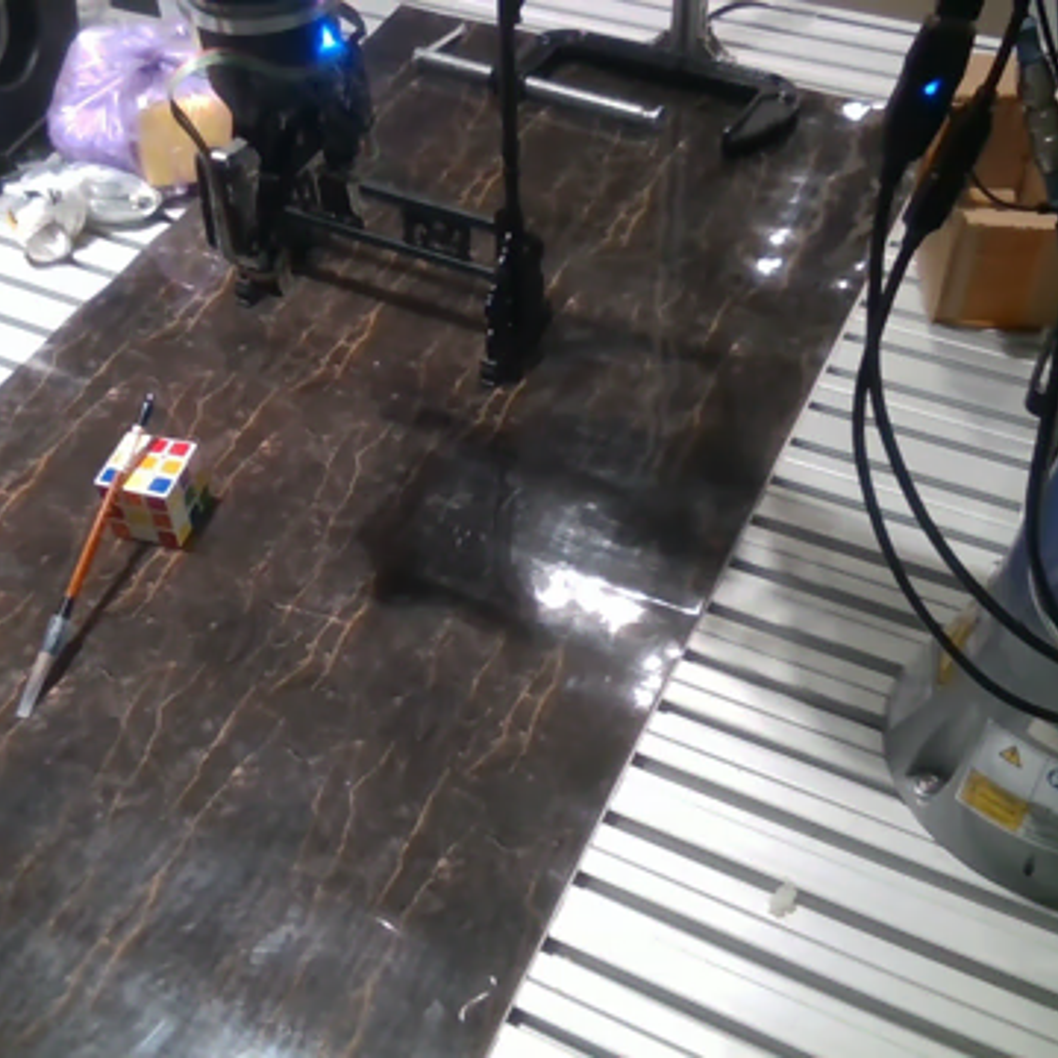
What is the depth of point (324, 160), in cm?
83.4
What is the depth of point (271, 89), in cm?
71.3
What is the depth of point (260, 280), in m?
0.79
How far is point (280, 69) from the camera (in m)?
0.70
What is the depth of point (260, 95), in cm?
71.5
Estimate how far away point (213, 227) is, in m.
0.75
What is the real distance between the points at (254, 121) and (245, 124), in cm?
0.6
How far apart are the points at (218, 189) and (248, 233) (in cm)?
3.1
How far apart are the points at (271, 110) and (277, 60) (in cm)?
2.9
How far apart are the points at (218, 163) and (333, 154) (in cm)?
12.6
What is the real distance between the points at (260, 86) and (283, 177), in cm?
5.7
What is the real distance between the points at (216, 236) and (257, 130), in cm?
6.3
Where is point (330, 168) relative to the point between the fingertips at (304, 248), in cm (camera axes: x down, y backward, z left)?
-5.0, -0.4, -1.6
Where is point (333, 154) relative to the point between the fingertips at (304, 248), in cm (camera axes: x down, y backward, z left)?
-5.7, 0.4, -1.9
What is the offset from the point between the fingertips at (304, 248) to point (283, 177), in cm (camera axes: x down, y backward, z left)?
-2.3, 7.8, 0.1
